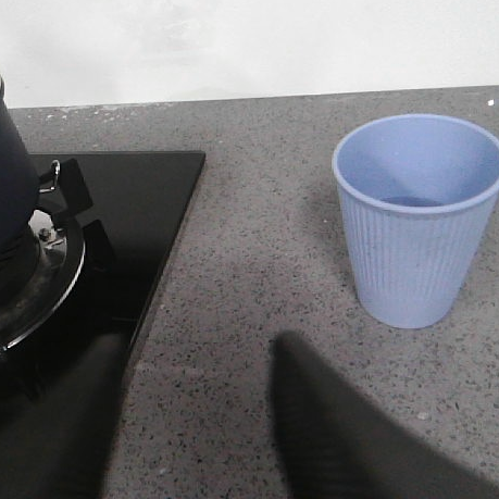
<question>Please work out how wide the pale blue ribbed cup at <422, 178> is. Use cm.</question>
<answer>About 7.7cm, judging by the image.</answer>
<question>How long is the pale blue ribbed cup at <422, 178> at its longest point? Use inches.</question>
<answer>4.7in, roughly.</answer>
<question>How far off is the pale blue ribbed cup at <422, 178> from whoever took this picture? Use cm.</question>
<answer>Estimated at 31.4cm.</answer>
